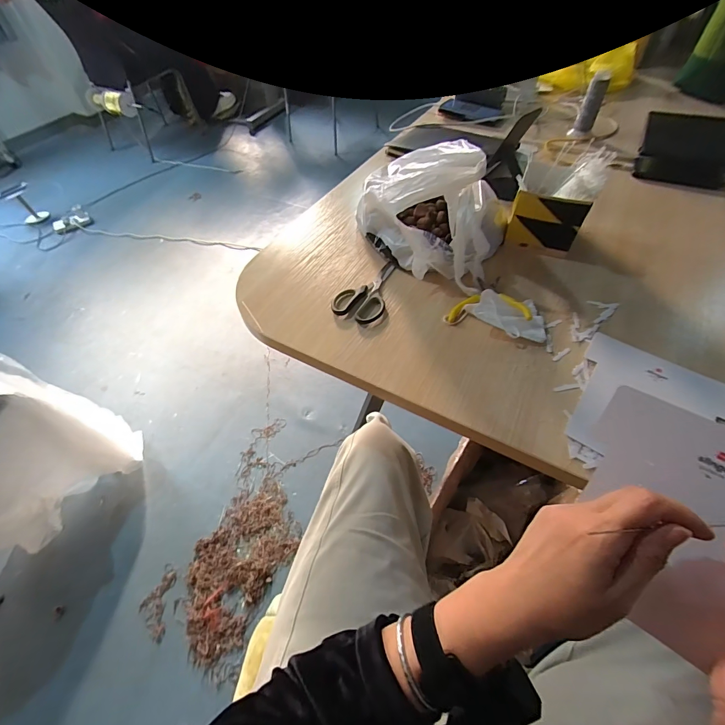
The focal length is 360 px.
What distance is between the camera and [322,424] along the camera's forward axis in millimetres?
1287

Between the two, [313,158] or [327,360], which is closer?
[327,360]

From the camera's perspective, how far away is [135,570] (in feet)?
3.375

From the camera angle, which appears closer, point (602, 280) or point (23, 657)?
point (602, 280)

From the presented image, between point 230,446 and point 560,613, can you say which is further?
point 230,446

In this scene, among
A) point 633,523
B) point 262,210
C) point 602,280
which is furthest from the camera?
point 262,210

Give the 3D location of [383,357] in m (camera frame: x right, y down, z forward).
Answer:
(0.028, -0.007, 0.492)

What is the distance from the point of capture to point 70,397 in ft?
3.749

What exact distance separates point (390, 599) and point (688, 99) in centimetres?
149.8

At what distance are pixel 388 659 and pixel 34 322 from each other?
207.6 centimetres

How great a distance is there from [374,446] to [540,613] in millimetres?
386

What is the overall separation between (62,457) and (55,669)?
0.523 m

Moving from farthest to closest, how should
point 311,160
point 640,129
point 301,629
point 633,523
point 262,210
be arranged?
point 311,160 → point 262,210 → point 640,129 → point 301,629 → point 633,523

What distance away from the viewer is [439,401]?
447mm

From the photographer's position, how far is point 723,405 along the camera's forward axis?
42.5 centimetres

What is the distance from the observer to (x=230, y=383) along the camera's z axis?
1.412 meters

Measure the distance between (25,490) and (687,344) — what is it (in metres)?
1.483

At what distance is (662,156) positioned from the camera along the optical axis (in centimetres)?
89.7

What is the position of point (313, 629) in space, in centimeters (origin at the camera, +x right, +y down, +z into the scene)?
(-6.0, 32.9, 44.7)

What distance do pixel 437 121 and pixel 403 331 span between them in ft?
2.575

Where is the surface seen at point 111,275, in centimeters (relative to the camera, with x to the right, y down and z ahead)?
(-126.8, -43.8, 183.3)

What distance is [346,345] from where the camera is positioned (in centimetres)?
50.7

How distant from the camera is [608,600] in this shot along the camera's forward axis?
0.234 m
